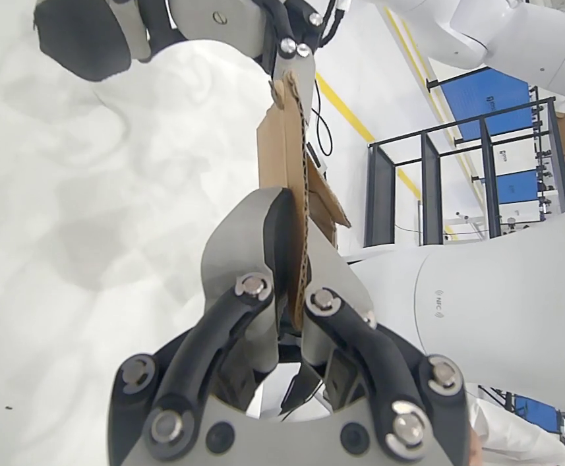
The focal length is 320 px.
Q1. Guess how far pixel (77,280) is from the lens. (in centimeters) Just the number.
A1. 26.9

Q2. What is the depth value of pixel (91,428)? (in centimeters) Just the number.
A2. 26.7

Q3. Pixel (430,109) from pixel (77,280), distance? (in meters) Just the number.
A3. 4.097

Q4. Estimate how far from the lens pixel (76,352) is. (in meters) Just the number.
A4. 0.264

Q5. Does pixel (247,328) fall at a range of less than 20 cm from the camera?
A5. Yes.

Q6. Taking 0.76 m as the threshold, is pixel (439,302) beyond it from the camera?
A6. No.

